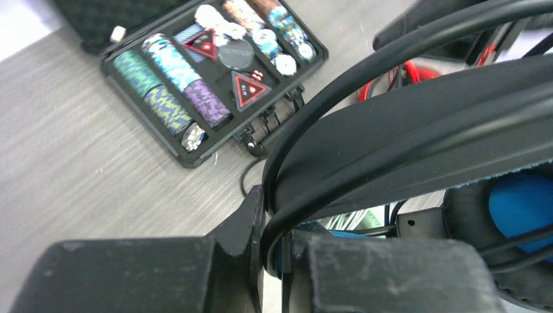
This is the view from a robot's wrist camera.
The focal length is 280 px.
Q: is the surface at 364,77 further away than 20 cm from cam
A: no
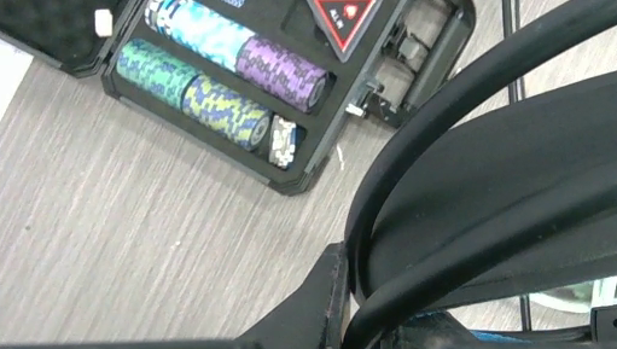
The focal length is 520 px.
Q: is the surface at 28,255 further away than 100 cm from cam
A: no
